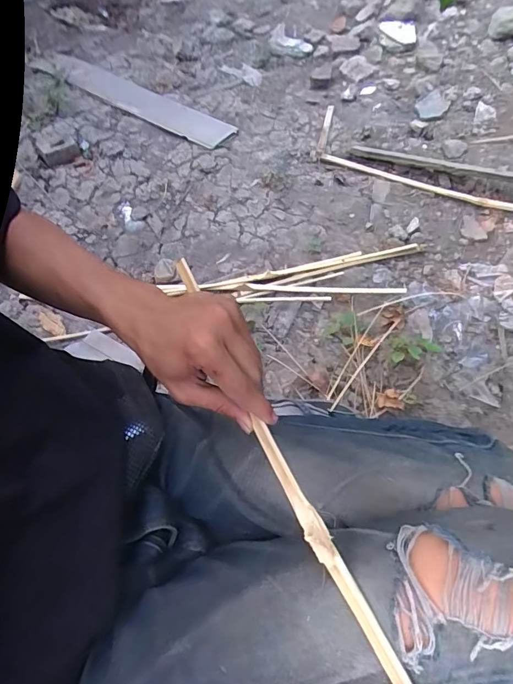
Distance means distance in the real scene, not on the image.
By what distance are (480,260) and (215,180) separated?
68.6 cm

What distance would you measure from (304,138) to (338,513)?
109.2 centimetres

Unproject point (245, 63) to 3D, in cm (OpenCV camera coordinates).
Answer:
(-3.5, -86.0, 135.1)

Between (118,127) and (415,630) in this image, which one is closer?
(415,630)

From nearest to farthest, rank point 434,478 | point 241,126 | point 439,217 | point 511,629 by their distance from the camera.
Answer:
point 511,629, point 434,478, point 439,217, point 241,126

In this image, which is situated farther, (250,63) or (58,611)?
(250,63)

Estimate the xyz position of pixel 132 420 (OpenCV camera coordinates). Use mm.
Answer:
(-122, 77, 431)

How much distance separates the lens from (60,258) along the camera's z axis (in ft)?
1.350

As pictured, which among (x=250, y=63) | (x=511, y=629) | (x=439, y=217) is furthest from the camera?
(x=250, y=63)

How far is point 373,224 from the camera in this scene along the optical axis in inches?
42.25

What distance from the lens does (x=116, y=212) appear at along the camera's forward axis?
1114 mm

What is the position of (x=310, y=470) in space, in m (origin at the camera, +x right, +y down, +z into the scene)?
(0.052, 0.122, 0.418)

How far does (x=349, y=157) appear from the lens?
45.45 inches

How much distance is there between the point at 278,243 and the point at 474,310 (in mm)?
463

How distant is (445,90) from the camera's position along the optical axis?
48.14 inches

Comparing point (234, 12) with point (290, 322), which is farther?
point (234, 12)

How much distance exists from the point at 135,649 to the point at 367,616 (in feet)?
0.622

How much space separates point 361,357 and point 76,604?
67.1 cm

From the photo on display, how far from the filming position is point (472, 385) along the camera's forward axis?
860 millimetres

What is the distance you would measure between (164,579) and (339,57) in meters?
1.459

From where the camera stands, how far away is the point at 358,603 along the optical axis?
11.91 inches

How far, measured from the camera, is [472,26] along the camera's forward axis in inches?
50.97

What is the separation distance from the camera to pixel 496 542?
0.983ft
